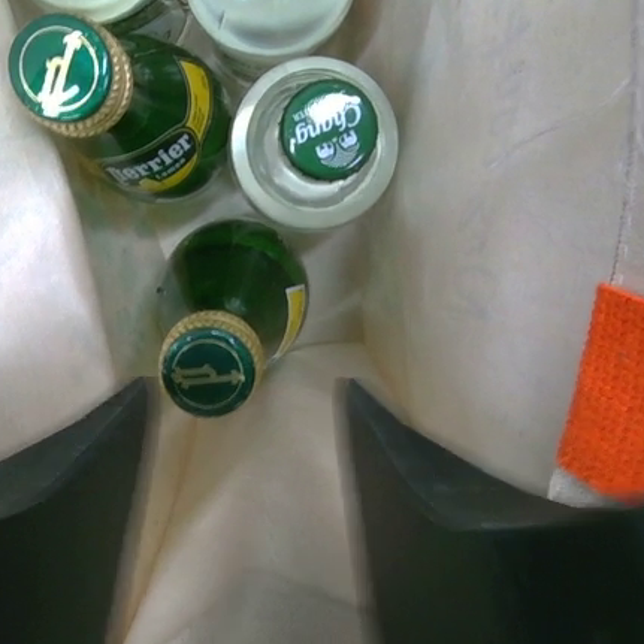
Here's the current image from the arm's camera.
To pass between the green Chang cap located at (330, 123) and the green Perrier bottle located at (127, 130) without going around either, which side of the green Chang cap located at (330, 123) should the fingers skim past, right or left?
Left

Scanning the photo from left to right, which object comes up first: the green Perrier bottle located at (127, 130) or the green Chang cap located at (330, 123)?
The green Perrier bottle

